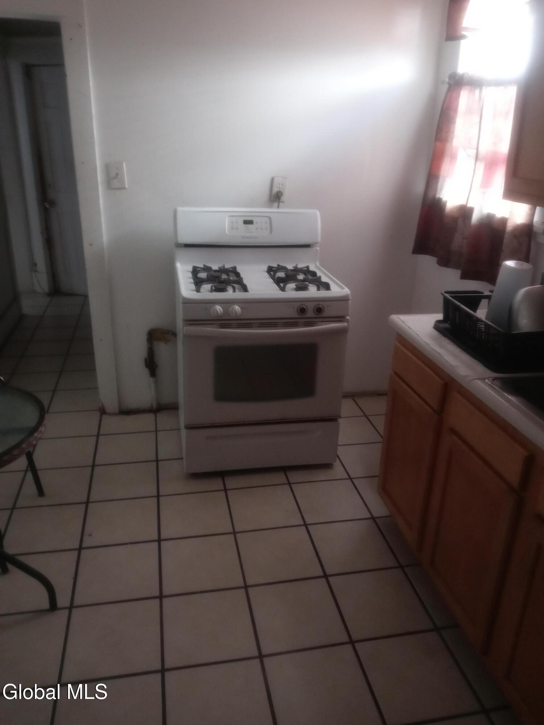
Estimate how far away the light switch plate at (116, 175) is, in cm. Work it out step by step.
Edge pixels: (116, 161), (116, 190)
Real size ≈ 14.3 cm
Apparent size = 190 - 161 = 29 px
Focal length ≈ 590 px
Depth = focal length × real size / apparent size = 590 × 14.3 / 29 = 290.9 cm
